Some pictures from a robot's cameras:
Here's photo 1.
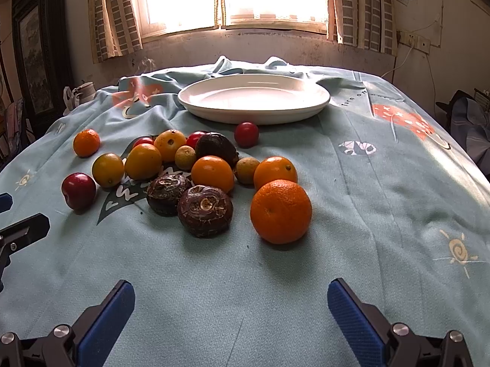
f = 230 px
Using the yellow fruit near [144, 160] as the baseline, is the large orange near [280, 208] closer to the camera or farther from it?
closer
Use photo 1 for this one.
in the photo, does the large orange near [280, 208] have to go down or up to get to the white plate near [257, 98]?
up
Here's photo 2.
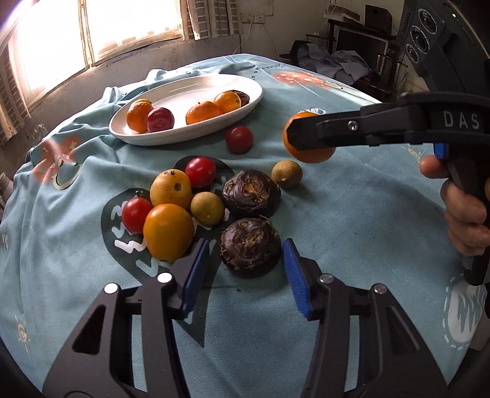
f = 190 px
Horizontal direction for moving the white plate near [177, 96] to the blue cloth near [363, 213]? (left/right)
right
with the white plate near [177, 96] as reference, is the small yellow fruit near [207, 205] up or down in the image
down
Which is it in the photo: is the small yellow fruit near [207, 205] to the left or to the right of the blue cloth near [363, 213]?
left
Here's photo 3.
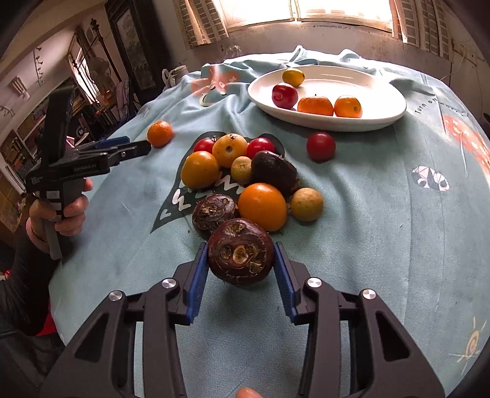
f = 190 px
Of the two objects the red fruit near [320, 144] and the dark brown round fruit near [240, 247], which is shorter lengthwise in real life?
the red fruit
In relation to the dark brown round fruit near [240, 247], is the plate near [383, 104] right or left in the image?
right
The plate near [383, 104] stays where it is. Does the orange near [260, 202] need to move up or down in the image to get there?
up
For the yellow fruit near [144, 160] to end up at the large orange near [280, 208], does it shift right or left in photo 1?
right
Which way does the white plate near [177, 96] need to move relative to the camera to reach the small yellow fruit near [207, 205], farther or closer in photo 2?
closer
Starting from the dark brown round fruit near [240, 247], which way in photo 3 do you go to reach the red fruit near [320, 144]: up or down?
up
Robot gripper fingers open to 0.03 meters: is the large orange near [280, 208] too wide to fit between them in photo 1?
yep
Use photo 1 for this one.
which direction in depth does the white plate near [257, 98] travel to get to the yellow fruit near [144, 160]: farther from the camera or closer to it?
closer
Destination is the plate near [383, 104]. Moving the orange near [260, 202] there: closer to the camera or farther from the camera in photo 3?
farther
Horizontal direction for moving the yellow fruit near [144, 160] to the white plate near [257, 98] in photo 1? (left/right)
right
